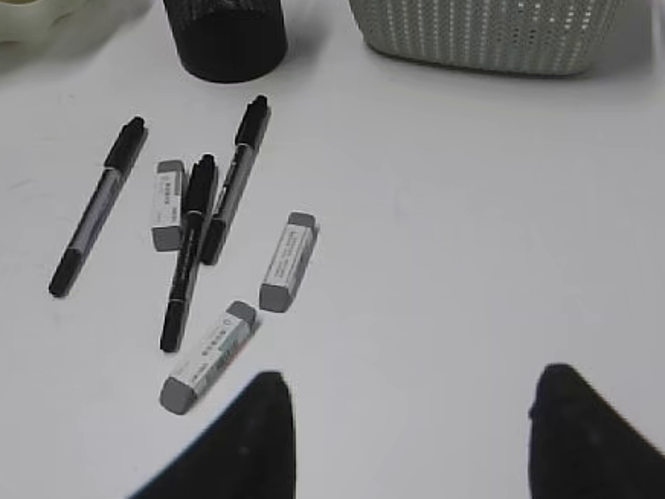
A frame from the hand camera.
Taking depth into account, what's the distance between the pen holder @ (215, 3) and the pens @ (93, 209), in millimetres? Roughly is fine.
Answer:
144
distance from camera to the erasers, in millimetres? Roughly is fine.
Answer:
398
Give your best guess for how wide one of the erasers is. I need it in millimetres. Roughly is fine.
Answer:
19
